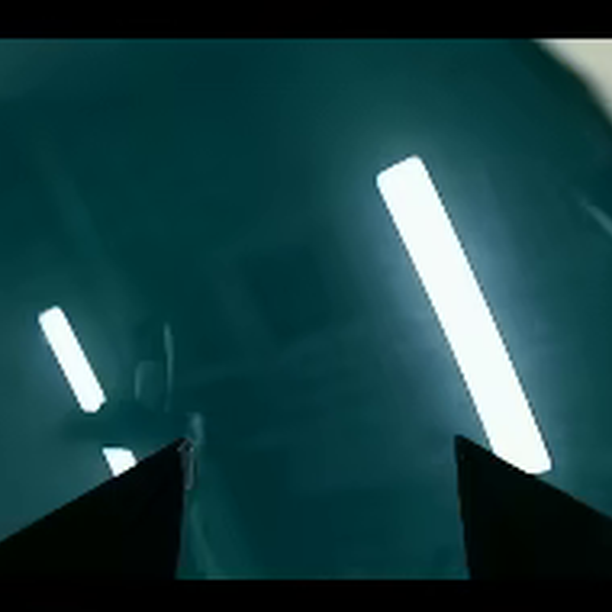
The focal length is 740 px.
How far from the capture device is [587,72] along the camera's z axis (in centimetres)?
27.9

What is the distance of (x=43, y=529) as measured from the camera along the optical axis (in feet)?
0.379

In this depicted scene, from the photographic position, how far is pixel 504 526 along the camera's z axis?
0.452ft

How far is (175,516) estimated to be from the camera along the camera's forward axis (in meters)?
0.151

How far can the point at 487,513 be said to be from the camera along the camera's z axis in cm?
14.6
